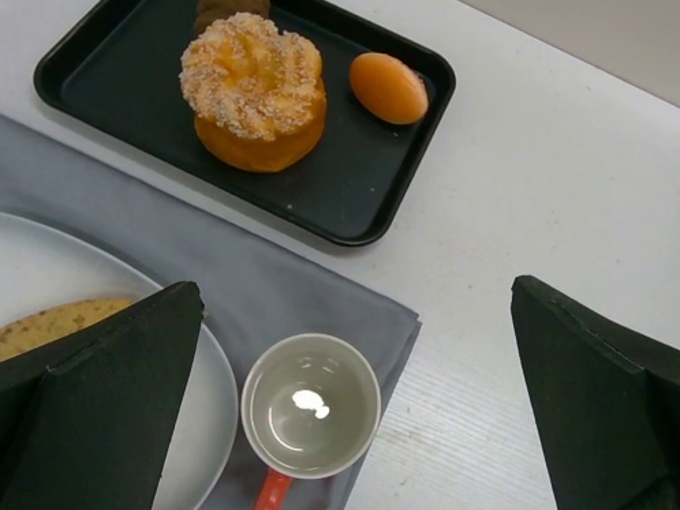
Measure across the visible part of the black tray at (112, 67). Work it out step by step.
Physical size ~ 34.1 cm
Opposite edges: (93, 8), (418, 164)
Size in the image = sqrt((418 - 93)**2 + (164 - 8)**2) = 361 px
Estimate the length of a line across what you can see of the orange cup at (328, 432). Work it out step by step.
Physical size ~ 7.4 cm
Opposite edges: (248, 437), (376, 430)
Size in the image = sqrt((376 - 248)**2 + (437 - 430)**2) = 128 px
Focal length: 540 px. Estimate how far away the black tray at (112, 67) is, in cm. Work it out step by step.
Distance from the camera = focal length * physical size / size in the image = 540 * 34.1 / 361 = 51.0 cm
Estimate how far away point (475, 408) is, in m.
0.43
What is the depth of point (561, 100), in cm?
58.4
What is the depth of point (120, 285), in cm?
39.7
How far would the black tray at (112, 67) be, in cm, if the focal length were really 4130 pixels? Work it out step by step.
Distance from the camera = focal length * physical size / size in the image = 4130 * 34.1 / 361 = 390.1 cm
